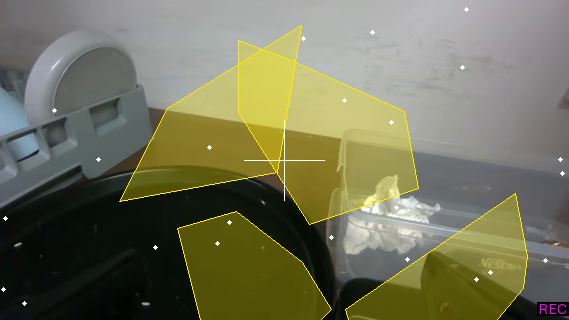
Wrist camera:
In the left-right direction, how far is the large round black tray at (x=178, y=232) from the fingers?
Left 12.3cm
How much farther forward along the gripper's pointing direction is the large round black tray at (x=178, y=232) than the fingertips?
19.9cm
